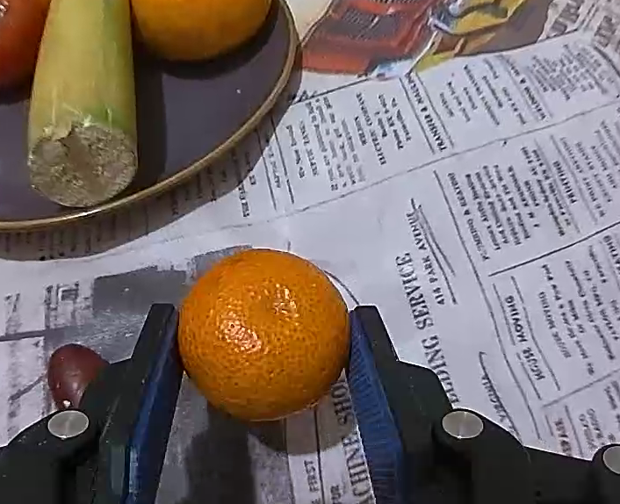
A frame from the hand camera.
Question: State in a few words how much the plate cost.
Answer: Can't tell from the photo.

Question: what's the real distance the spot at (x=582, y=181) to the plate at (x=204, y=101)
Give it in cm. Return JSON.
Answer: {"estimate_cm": 15.0}

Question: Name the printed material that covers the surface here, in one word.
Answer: Newspaper

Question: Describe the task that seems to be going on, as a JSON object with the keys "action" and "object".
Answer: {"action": "grasping", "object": "orange citrus fruit"}

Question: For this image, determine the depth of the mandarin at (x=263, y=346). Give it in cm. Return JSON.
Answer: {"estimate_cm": 10.2}

